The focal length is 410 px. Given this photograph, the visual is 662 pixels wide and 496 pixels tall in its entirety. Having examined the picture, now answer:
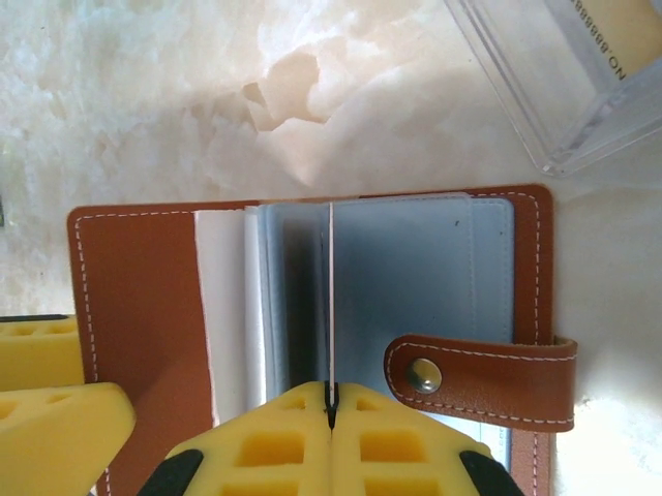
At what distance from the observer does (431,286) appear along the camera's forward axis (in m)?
0.116

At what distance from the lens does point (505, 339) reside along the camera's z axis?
11.0cm

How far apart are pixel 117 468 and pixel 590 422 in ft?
0.446

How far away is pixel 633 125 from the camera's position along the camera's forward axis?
0.312 feet

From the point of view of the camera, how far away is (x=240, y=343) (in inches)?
4.70

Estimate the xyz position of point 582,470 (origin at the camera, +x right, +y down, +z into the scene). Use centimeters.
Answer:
(6.9, 6.0, 11.0)

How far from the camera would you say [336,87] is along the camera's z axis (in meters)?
0.143

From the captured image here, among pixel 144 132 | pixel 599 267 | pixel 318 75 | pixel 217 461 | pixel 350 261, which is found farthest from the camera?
pixel 144 132

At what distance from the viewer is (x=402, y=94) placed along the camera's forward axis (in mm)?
129

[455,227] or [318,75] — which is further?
[318,75]

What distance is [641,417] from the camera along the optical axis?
101mm

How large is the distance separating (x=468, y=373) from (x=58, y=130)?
12.10 inches

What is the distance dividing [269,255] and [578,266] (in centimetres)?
8.2

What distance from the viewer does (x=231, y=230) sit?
115 millimetres

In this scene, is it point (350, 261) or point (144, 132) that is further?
point (144, 132)

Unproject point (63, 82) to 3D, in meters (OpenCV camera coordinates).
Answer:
(-0.177, -0.113, 0.266)

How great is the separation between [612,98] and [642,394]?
0.240 ft
